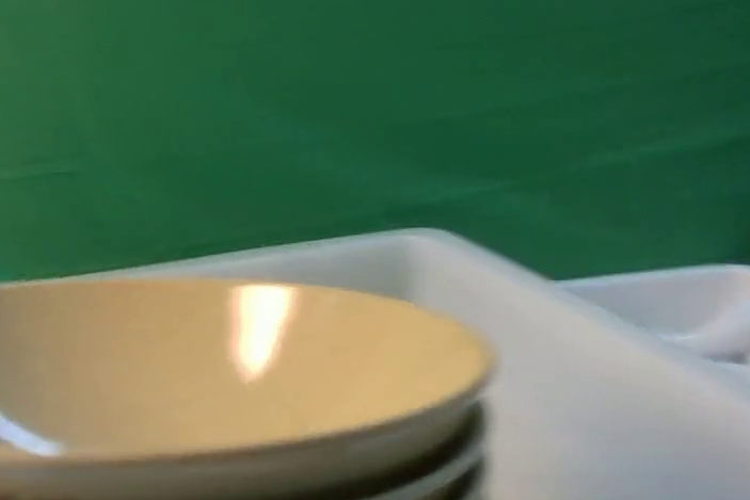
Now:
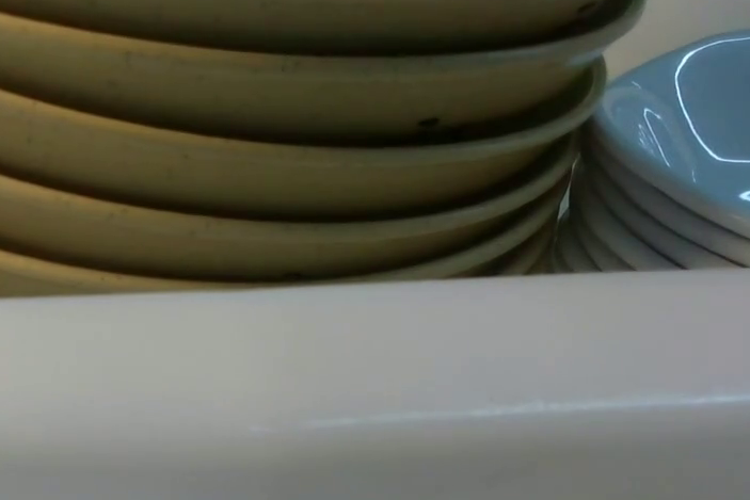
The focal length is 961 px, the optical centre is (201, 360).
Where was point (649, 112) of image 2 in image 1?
out of view
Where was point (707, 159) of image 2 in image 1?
out of view
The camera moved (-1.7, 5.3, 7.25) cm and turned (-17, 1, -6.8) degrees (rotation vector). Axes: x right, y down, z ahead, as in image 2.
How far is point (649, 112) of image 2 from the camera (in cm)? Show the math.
Same point in image 1: out of view, so can't triangulate
Depth by eye ~ 23.7 cm
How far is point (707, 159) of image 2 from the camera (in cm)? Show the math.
Same point in image 1: out of view, so can't triangulate
Depth by eye ~ 24.4 cm
